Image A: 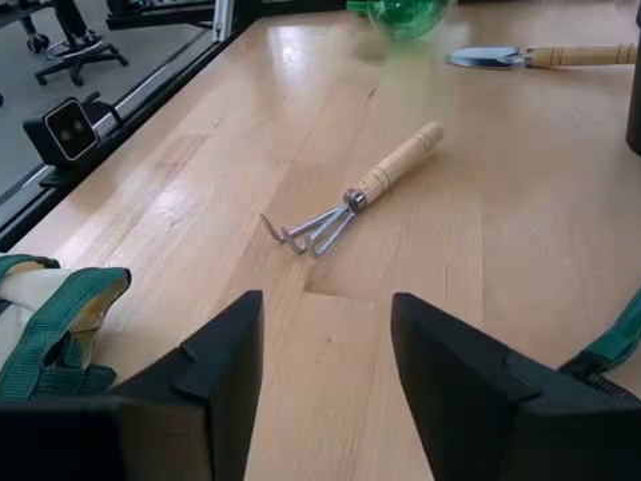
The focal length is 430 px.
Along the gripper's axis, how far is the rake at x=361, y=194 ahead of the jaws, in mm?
171 mm along the approach axis.
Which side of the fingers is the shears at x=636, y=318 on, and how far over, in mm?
Looks like 136 mm right.
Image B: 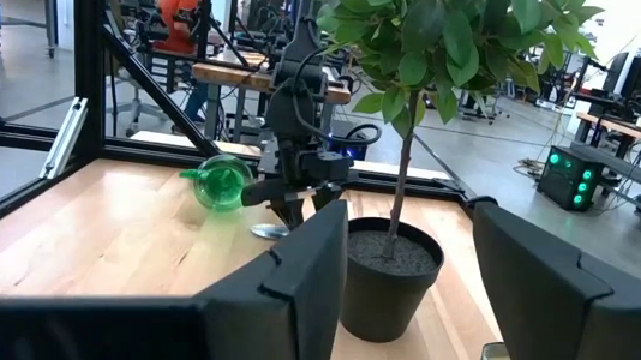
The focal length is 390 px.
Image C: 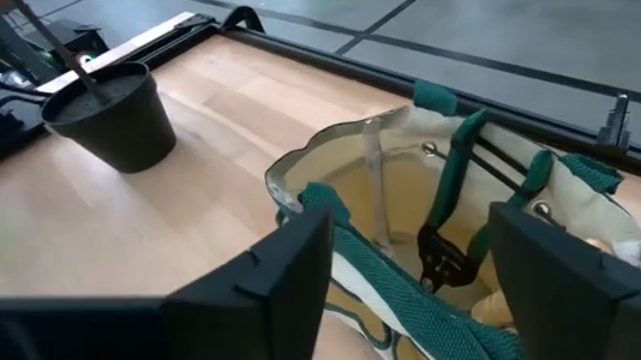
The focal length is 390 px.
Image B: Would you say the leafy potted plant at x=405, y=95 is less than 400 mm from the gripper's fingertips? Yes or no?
yes
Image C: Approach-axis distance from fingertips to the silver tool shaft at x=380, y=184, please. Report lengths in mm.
About 143 mm along the axis.
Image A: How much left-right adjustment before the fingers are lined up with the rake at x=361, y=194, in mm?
About 33 mm right, I think.
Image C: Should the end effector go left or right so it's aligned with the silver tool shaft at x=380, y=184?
I'd say left.
